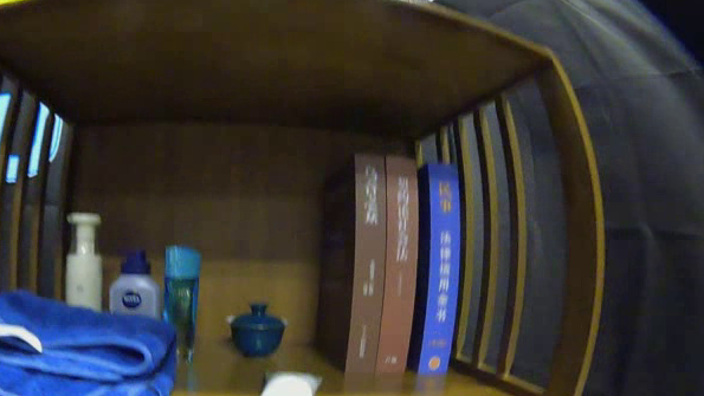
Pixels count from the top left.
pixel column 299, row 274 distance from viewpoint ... 53.2 cm
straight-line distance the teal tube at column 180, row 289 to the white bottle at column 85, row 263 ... 11.4 cm
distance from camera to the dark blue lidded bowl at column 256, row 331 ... 39.2 cm
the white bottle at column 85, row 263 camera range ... 33.8 cm
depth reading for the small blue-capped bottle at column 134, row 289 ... 36.3 cm
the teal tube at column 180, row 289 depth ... 35.9 cm
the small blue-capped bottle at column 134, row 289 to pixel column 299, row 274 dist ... 23.5 cm
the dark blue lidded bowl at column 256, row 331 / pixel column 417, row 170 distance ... 28.3 cm
